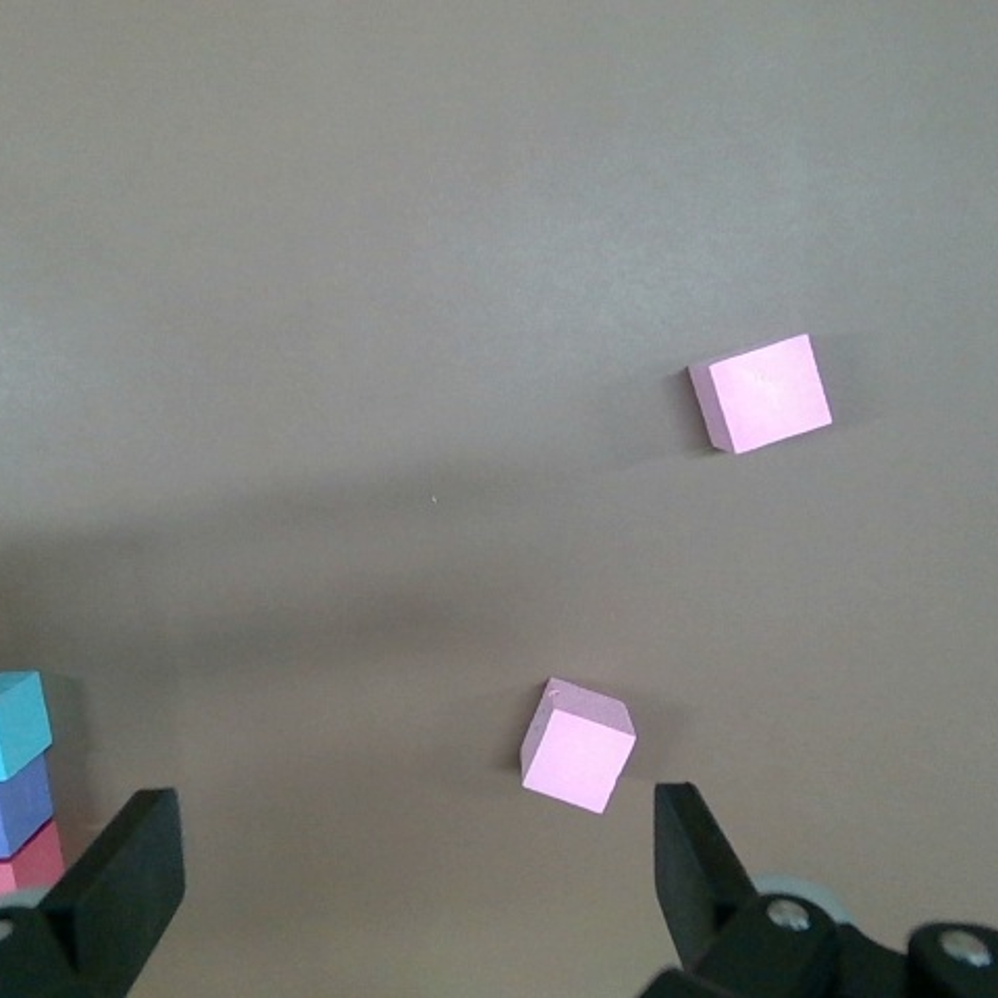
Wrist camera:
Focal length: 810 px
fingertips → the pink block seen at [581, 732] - 0.395 m.
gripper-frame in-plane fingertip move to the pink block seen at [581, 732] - 0.087 m right / 0.137 m down.
